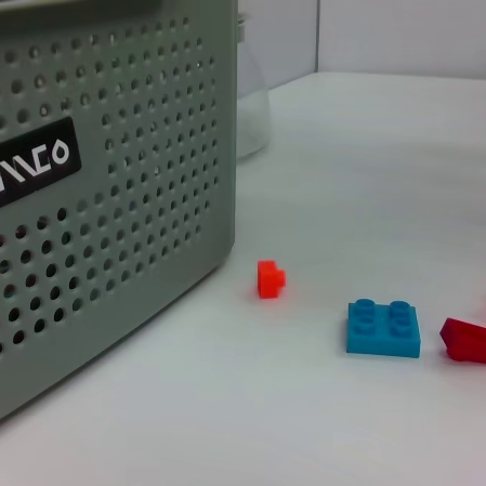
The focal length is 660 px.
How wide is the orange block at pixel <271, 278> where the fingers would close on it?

1.6 cm

